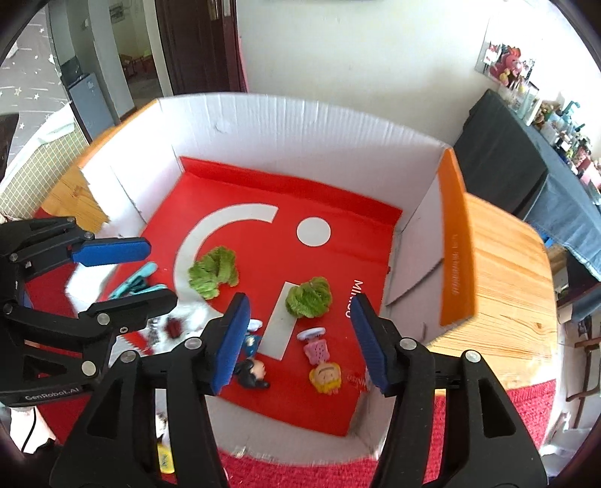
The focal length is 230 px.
(1) I need to know which of the spot at pixel (297, 404) and the spot at pixel (248, 113) is farther from the camera.
Solution: The spot at pixel (248, 113).
(2) Camera distance of the blonde doll at (323, 366)?
Solution: 5.5 inches.
(3) which is deeper the spot at pixel (401, 164) or the dark-haired doll at (254, 366)
Solution: The spot at pixel (401, 164).
(4) Is the spot at pixel (192, 358) more remote from the camera than the spot at pixel (296, 125)? (yes/no)
Solution: No.
(5) Out of the spot at pixel (301, 330) and the spot at pixel (220, 341), which is closer in?
Solution: The spot at pixel (220, 341).
